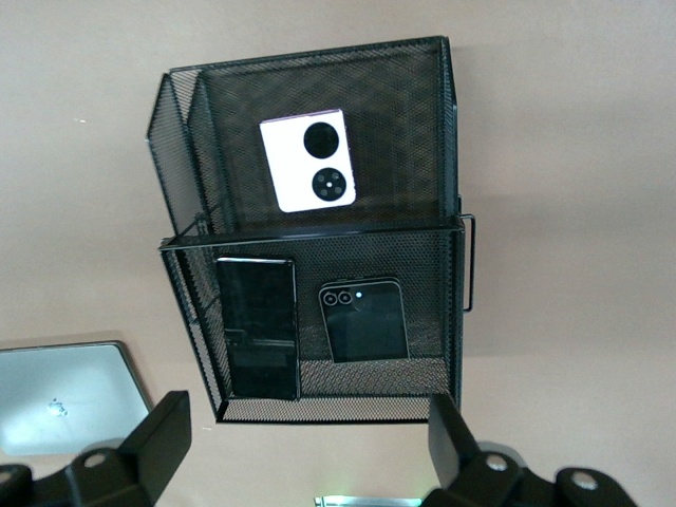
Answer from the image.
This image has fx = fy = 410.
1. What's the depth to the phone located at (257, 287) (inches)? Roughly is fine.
14 inches.
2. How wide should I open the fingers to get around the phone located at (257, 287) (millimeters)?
70 millimeters.
